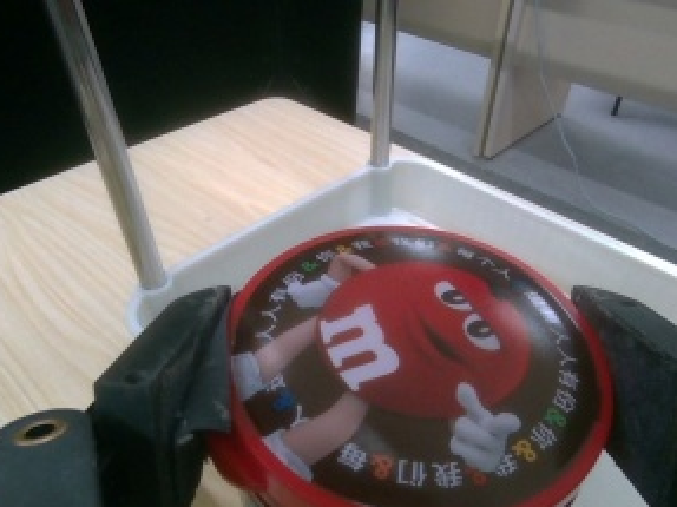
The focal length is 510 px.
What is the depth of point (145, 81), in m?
0.983
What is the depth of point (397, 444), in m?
0.070
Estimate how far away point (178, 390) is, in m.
0.071
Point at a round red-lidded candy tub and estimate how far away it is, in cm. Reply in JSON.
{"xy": [411, 446], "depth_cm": 7.0}
